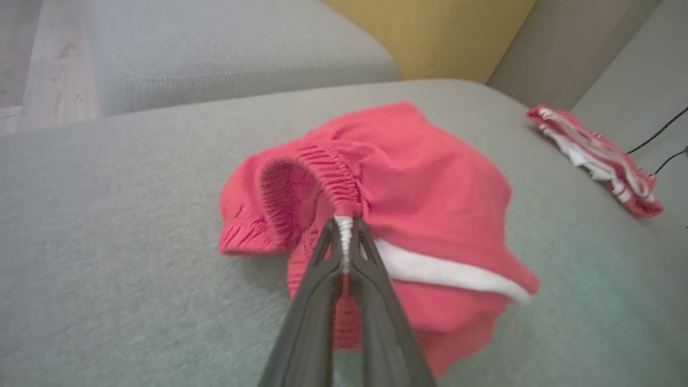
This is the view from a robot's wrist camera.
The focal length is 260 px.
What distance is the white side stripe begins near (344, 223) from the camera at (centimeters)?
I'd say 9.4 centimeters.
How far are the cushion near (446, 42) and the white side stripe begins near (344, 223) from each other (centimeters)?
Around 63.6 centimeters.
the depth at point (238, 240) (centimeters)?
Roughly 13.1 centimeters from the viewpoint.
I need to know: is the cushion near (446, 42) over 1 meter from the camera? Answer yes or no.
no
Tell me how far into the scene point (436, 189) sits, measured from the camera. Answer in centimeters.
Around 9.8 centimeters.
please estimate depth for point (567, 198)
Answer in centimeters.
The depth is 28.1 centimeters.
